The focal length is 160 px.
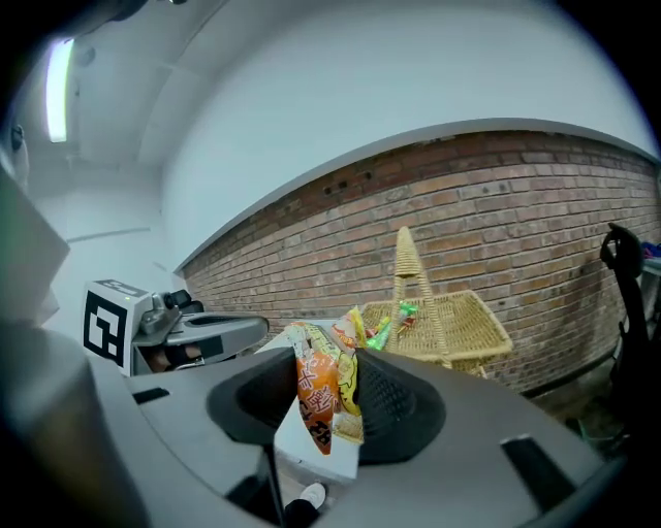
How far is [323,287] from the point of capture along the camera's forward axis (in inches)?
31.28

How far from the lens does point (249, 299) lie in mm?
1093

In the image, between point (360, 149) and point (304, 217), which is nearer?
point (360, 149)

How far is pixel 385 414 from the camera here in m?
0.060

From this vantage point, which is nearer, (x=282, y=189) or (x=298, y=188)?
(x=282, y=189)

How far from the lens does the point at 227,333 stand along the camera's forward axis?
0.425 feet

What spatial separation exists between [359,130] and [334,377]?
682 mm

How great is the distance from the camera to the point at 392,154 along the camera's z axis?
0.527 meters

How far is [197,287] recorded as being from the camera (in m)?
1.535

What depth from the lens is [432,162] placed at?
18.64 inches

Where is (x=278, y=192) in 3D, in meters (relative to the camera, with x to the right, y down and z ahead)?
(-0.235, -0.382, 0.669)

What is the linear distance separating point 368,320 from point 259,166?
0.822 metres

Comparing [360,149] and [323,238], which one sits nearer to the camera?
[360,149]

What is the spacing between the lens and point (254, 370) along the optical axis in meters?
0.061

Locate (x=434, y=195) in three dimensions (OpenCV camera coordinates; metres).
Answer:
(0.412, -0.304, 0.504)

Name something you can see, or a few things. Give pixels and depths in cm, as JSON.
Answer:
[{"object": "orange snack packet", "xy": [314, 397], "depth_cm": 8.0}]

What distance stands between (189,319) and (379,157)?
0.777 m

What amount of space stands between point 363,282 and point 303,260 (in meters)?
0.331
